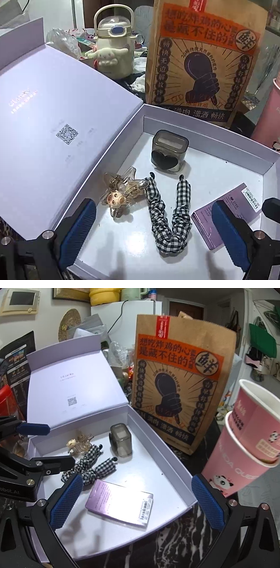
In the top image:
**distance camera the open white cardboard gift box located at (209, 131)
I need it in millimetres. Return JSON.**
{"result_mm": 214}

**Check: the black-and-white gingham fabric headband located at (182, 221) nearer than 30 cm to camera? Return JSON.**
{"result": true}

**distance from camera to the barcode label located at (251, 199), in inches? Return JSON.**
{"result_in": 6.6}

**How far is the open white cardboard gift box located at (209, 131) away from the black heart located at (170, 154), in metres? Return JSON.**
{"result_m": 0.069}

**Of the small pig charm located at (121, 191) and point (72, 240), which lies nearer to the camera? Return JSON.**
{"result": "point (72, 240)"}

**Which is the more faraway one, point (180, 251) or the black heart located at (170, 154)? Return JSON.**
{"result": "black heart located at (170, 154)"}

